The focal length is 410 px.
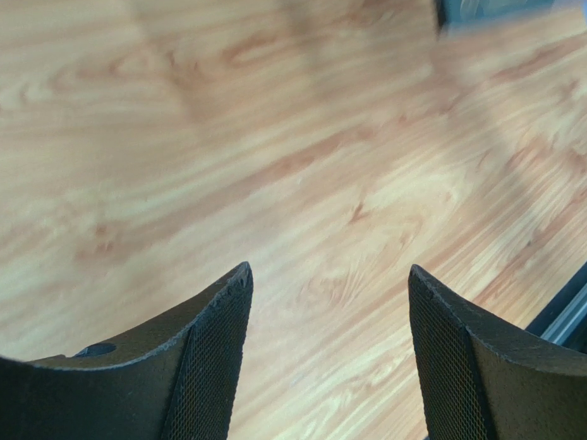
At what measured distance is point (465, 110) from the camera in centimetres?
42.5

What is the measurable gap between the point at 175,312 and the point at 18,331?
0.661ft

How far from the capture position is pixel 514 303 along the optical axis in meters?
0.418

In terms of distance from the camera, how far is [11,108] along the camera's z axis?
10.35 inches

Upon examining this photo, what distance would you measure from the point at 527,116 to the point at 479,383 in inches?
19.36

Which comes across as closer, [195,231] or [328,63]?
[195,231]

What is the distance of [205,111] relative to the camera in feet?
1.020

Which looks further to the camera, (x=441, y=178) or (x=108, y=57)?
(x=441, y=178)

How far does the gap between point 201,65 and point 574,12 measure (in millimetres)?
548

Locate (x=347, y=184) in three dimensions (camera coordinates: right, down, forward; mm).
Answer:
(47, -31, 352)

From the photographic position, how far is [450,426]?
3.60 inches

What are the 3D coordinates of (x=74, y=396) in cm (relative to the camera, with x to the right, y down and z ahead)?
(-2.5, 2.0, 4.9)

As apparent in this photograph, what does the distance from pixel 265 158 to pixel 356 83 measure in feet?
0.389

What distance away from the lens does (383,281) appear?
13.97 inches

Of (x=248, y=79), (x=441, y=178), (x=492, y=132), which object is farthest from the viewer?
(x=492, y=132)

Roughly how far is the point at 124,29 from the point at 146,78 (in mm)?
37

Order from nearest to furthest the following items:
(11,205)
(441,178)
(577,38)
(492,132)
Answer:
1. (11,205)
2. (441,178)
3. (492,132)
4. (577,38)

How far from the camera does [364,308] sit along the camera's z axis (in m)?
0.343

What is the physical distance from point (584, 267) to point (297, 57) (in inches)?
17.09

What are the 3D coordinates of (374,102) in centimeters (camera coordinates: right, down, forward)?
(7.5, -10.9, 37.6)

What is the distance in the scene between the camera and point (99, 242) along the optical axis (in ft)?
0.892

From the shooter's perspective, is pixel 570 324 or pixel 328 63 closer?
pixel 328 63

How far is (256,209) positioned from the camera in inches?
12.45
